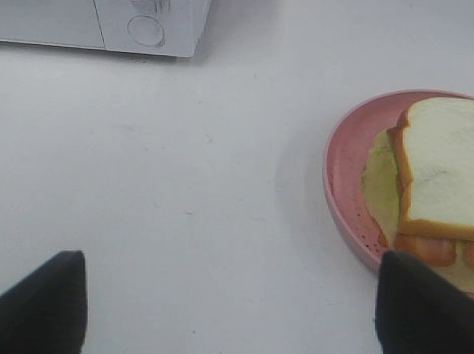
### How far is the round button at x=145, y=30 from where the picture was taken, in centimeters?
50.1 centimeters from the camera.

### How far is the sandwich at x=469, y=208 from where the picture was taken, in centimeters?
36.9 centimeters from the camera.

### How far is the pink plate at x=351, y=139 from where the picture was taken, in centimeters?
45.2 centimeters from the camera.

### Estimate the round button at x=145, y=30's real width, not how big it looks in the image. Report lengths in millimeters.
Looks like 35 millimeters.

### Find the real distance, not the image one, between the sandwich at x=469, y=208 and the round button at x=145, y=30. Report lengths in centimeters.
I'd say 33.1 centimeters.

